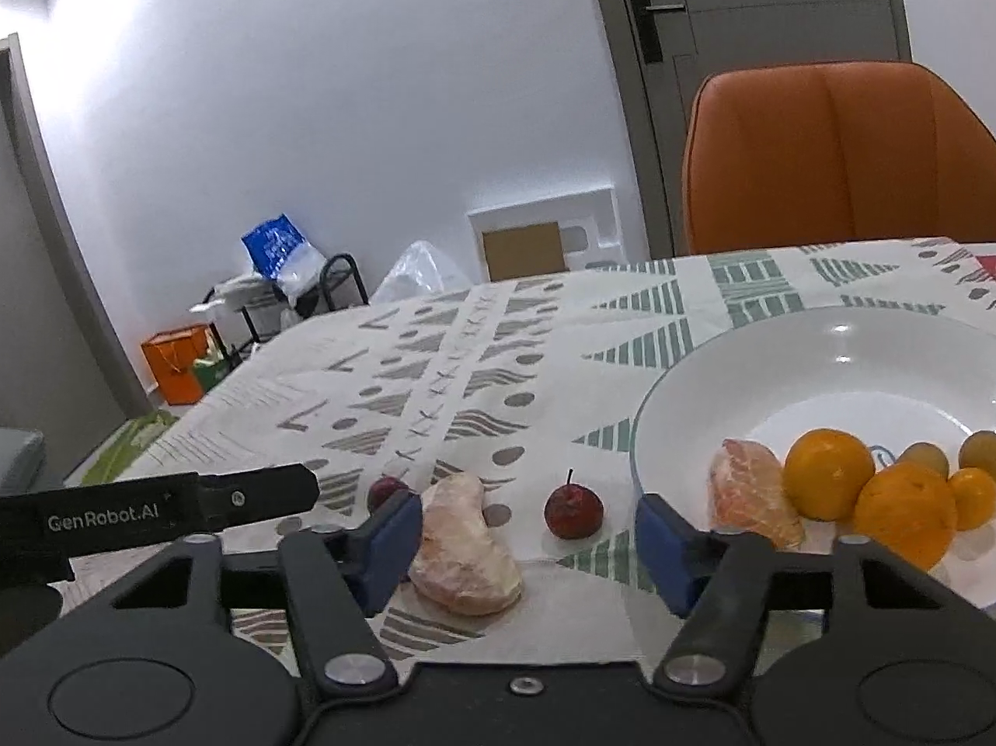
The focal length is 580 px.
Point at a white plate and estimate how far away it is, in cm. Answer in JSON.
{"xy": [896, 379], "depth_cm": 25.7}
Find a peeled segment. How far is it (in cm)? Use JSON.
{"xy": [461, 568], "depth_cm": 22.7}
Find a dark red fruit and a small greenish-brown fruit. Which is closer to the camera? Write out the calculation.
Dark red fruit: pixel (572, 508), depth ≈ 24.4 cm
Small greenish-brown fruit: pixel (987, 449), depth ≈ 18.3 cm
Depths: 18.3 < 24.4
Answer: small greenish-brown fruit
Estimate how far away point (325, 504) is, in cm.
30.8
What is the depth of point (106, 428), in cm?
224.0
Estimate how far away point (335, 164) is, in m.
1.803
